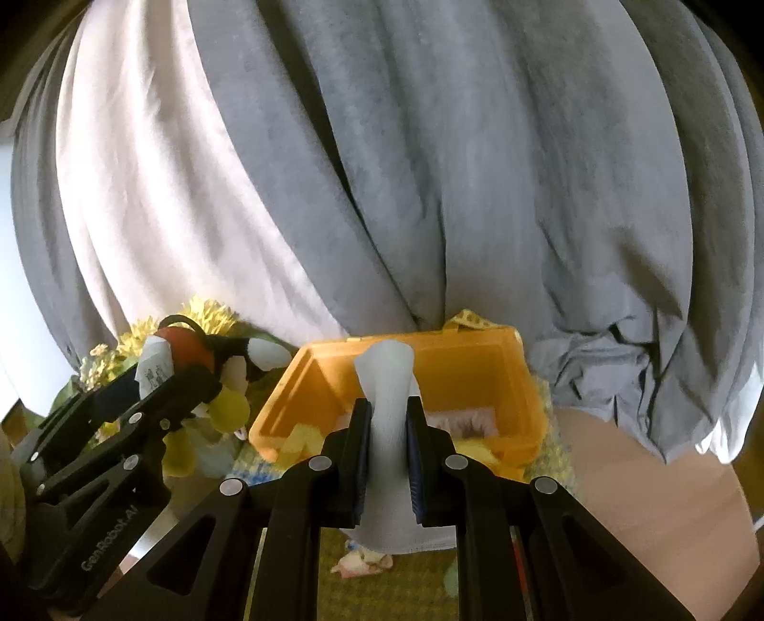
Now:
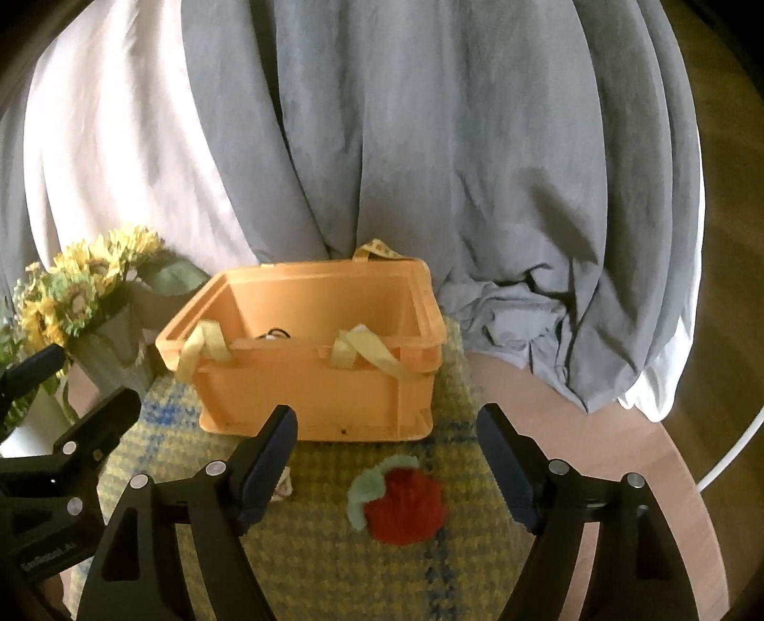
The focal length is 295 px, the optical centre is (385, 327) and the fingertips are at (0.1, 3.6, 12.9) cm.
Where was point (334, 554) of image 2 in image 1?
[429, 617]
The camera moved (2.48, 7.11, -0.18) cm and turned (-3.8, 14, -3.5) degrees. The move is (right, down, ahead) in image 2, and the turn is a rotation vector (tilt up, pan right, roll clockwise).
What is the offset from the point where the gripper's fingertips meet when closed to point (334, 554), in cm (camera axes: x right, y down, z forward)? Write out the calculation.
Match in image 1: (429, 617)
Lens distortion: too large to triangulate
Estimated depth ≈ 20.5 cm
Right of the camera ≈ -4.6 cm
Down from the camera ≈ 20.5 cm
Offset = (right, down, depth) - fingertips = (-4.6, 20.5, 20.5) - (0.1, 3.6, 12.9) = (-4.7, 16.9, 7.6) cm
If I closed now, would that point be between the fingertips? no
